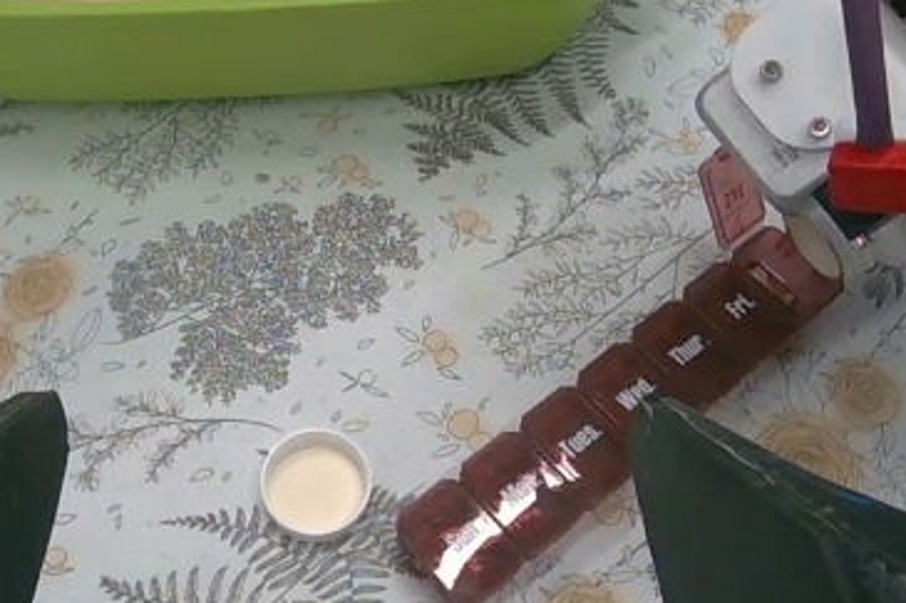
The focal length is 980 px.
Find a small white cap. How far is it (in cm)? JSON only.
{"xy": [313, 472], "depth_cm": 36.0}
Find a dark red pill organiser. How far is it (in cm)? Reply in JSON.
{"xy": [467, 534], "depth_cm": 32.4}
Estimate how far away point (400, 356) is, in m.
0.385
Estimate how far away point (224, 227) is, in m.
0.416
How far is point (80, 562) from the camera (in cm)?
34.4
